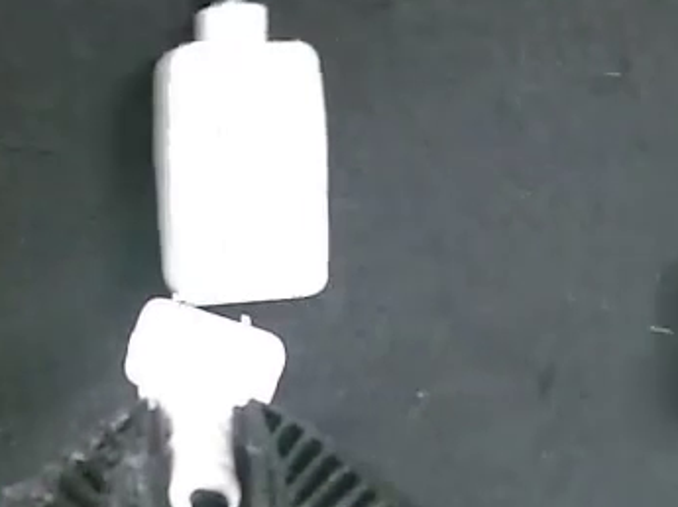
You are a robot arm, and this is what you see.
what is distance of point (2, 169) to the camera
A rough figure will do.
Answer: 7 in
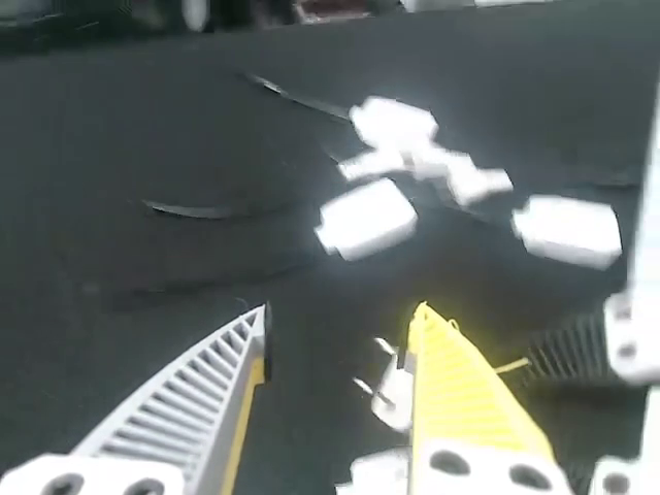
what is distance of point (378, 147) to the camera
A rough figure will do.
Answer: 13 in
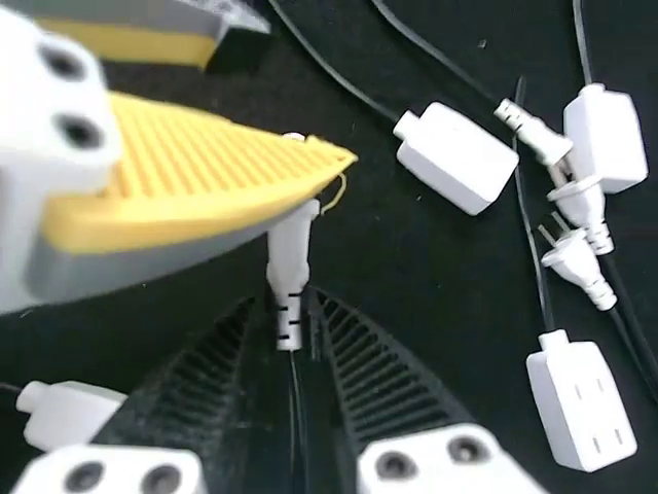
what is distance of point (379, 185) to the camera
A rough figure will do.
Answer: 9 in
